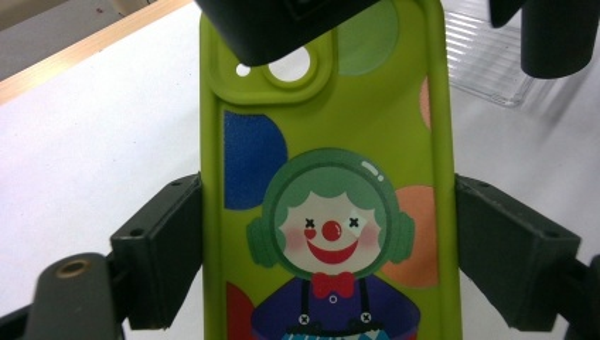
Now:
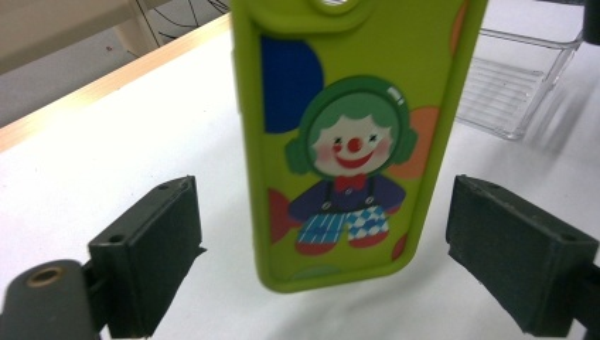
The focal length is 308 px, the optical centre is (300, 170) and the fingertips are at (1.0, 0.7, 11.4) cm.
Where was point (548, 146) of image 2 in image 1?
[547, 113]
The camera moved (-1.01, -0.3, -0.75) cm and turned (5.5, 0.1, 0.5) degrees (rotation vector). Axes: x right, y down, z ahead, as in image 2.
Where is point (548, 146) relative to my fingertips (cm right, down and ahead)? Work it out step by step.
In image 1: (547, 113)
Lens distortion: small
Without the rotation = (547, 113) rotated by (-5.5, -0.1, -0.5) degrees = (542, 141)
Disparity in x = 542 - 548 = -6 px, too small to triangulate
Estimated depth ≈ 22.5 cm
Right of the camera ≈ 18.3 cm
Down from the camera ≈ -1.8 cm
From the fingertips = (right, down, depth) - fingertips = (18.3, -1.8, 22.5) - (1.0, 0.7, 11.4) = (17.3, -2.5, 11.1) cm
Between the fingers? no
